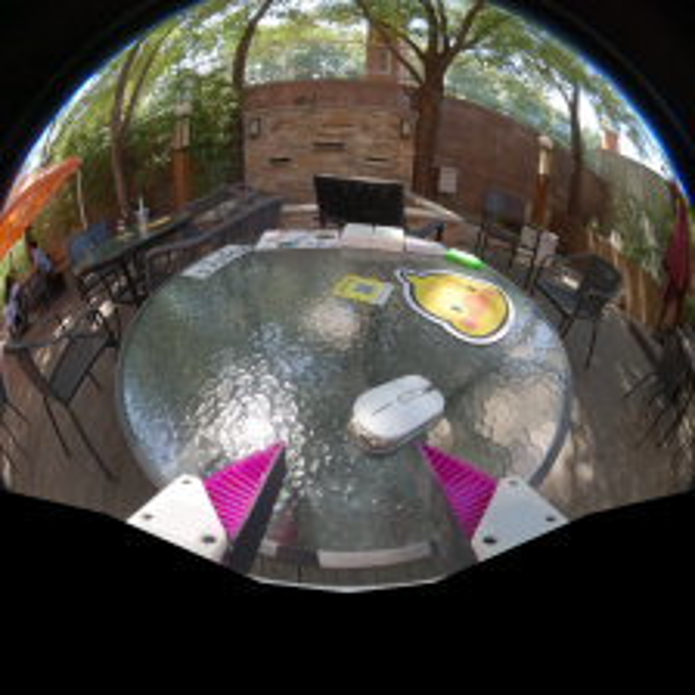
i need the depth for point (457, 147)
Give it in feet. about 10.8 feet
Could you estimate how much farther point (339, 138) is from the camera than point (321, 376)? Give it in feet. about 9.2 feet
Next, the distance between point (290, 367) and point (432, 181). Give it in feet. about 14.7 feet
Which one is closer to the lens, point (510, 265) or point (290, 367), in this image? point (290, 367)
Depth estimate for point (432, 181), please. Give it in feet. about 11.8 feet
